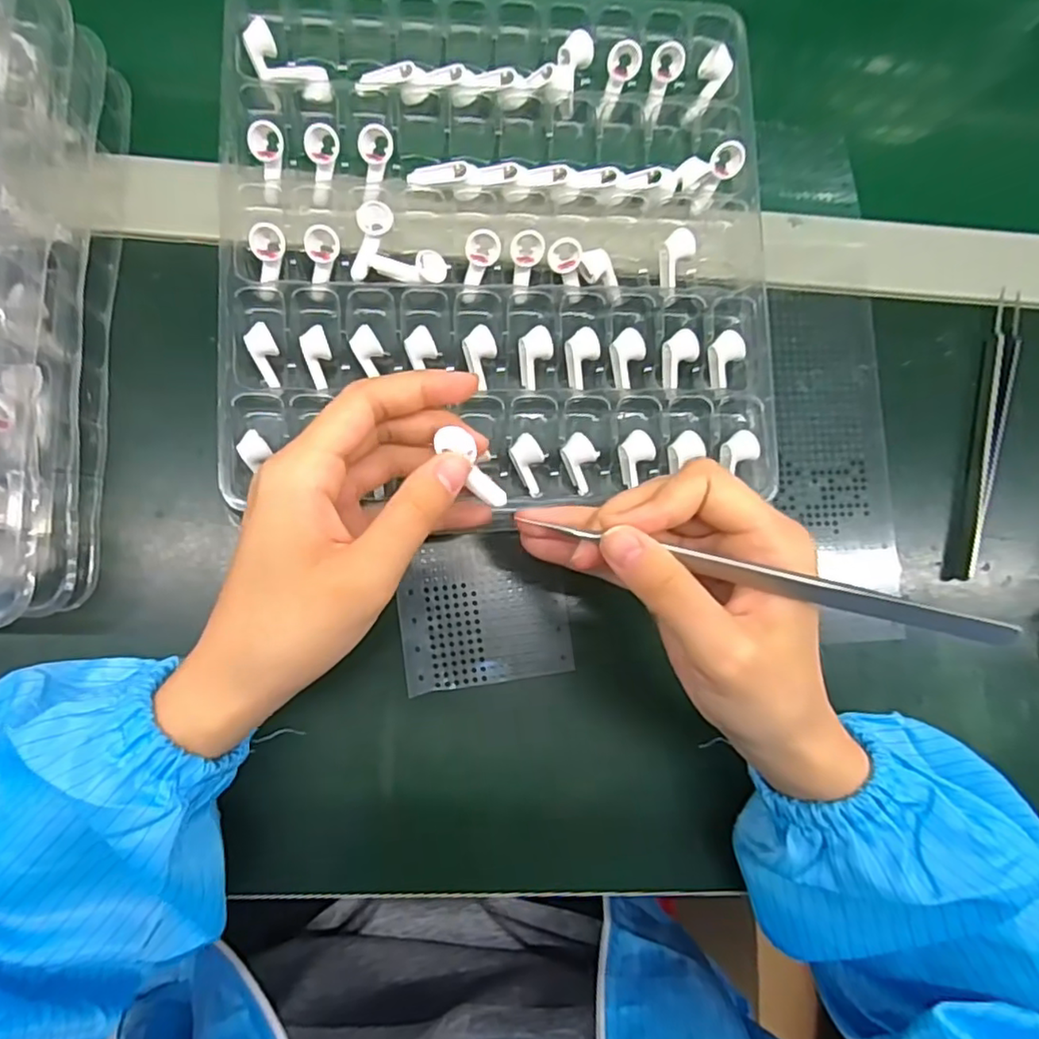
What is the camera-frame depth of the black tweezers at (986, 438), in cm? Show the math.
Edge pixels: (1015, 298), (957, 581)
Physical span parallel to the image plane ≈ 15.0 cm
Apparent span = √((1015 - 957)² + (581 - 298)²) = 289 px
Focal length ≈ 630 px
Distance = focal length · physical span / apparent span = 630 · 15.0 / 289 = 32.7 cm
